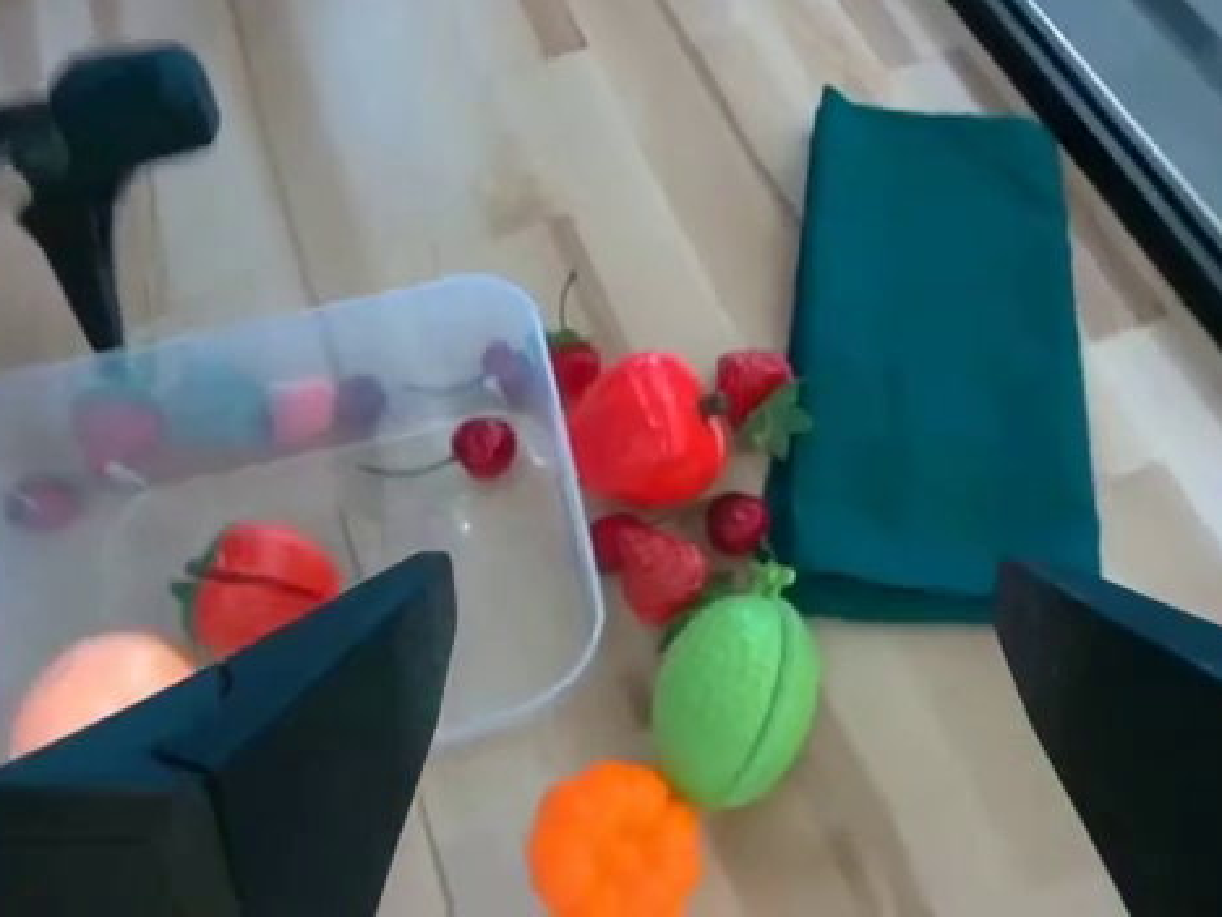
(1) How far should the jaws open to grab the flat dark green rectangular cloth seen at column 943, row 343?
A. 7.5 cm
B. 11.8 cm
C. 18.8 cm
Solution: B. 11.8 cm
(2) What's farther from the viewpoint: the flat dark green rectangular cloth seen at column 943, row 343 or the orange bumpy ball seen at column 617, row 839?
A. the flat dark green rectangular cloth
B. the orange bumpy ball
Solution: A. the flat dark green rectangular cloth
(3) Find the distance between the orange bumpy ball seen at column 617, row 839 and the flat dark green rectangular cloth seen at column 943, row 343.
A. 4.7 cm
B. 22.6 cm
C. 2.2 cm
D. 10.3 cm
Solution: B. 22.6 cm
